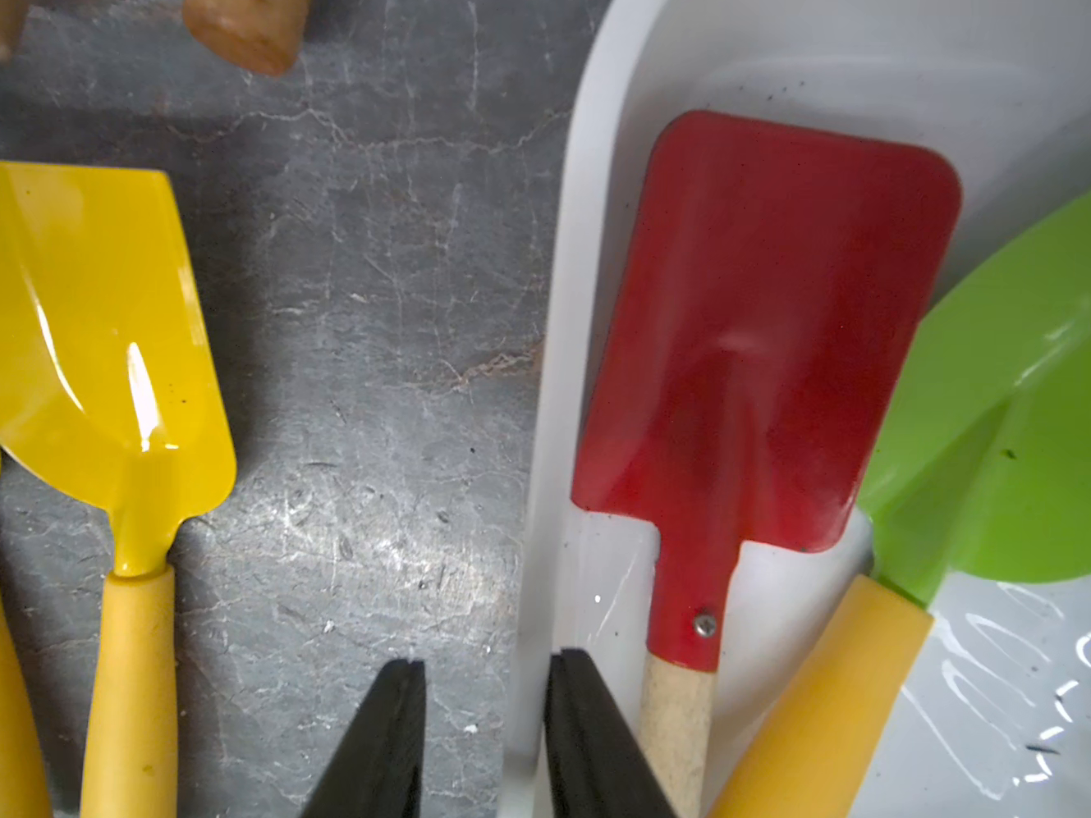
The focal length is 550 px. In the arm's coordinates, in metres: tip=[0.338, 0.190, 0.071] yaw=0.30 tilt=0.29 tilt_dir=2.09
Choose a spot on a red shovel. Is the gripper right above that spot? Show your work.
Red shovel: pixel (765, 339)
Where the gripper would land: (502, 538)
Gap right in the picture: about 0.060 m
Gap up in the picture: about 0.055 m
Picture right, in the arm's axes = (cos(yaw), sin(yaw)) = (cos(0.30), sin(0.30)) = (0.955, 0.296)
Picture up, in the arm's axes = (-sin(yaw), cos(yaw)) = (-0.296, 0.955)
Move = gap right * picture right + gap up * picture up = 0.060 * (0.955, 0.296) + 0.055 * (-0.296, 0.955) = (0.041, 0.070) m
Goal = tip + move = (0.338, 0.190) + (0.041, 0.070) = (0.379, 0.260) m
Length of the move = sqrt(0.041^2 + 0.070^2) = 0.081 m
Lined up (within 0.02 m)? 0.081 >= 0.02, so no
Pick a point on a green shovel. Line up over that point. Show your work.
Green shovel: pixel (1089, 355)
Where the gripper would land: (502, 538)
Gap right in the picture: about 0.128 m
Gap up in the picture: about 0.052 m
Picture right, in the arm's axes = (cos(yaw), sin(yaw)) = (cos(0.30), sin(0.30)) = (0.955, 0.296)
Picture up, in the arm's axes = (-sin(yaw), cos(yaw)) = (-0.296, 0.955)
Move = gap right * picture right + gap up * picture up = 0.128 * (0.955, 0.296) + 0.052 * (-0.296, 0.955) = (0.107, 0.088) m
Goal = tip + move = (0.338, 0.190) + (0.107, 0.088) = (0.445, 0.278) m
Length of the move = sqrt(0.107^2 + 0.088^2) = 0.139 m
Lined up before moving (within 0.02 m)? 0.139 >= 0.02, so no
